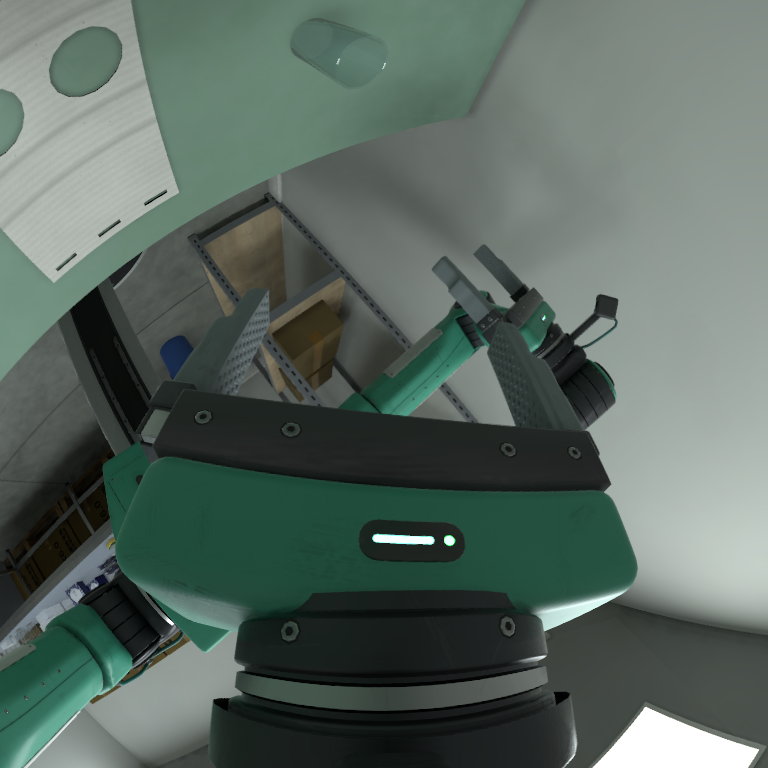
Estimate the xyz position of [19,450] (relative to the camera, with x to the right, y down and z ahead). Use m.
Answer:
(-2.066, 0.377, 1.133)

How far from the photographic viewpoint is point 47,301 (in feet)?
0.780

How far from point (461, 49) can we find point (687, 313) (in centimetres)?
57.1

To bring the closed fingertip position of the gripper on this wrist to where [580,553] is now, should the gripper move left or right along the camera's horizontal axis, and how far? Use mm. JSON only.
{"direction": "right", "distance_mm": 40}

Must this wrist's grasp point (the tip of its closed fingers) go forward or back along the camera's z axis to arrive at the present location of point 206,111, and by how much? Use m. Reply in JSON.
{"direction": "forward", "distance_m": 0.061}

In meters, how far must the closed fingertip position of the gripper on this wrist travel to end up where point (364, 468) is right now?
0.106

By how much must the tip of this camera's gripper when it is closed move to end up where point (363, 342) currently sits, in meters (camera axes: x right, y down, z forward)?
(-0.103, -0.178, 1.556)

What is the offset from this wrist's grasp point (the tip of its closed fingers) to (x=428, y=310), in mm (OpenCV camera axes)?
(145, -210, 941)

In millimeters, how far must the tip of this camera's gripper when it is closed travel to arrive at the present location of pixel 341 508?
116

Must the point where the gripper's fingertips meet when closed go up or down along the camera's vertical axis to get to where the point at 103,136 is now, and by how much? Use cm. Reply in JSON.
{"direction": "up", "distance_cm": 17.4}

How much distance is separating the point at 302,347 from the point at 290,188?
0.683 meters

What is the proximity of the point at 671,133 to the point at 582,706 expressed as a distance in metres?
1.913

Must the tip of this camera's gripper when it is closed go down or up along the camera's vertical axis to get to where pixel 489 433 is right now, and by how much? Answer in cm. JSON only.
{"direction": "down", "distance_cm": 4.2}

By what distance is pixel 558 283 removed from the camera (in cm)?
64.7

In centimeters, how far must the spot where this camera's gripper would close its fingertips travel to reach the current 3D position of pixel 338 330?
127.0

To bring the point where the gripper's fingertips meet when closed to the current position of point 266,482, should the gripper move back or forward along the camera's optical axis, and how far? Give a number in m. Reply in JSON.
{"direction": "back", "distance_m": 0.102}

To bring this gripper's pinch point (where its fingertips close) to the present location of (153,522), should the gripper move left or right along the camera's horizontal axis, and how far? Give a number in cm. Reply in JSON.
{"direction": "left", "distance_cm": 4.1}

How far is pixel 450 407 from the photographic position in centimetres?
142.5

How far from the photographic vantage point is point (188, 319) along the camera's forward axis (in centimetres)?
174.8

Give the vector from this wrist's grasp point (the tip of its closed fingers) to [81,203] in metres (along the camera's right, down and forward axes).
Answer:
(-0.276, -0.134, 0.034)
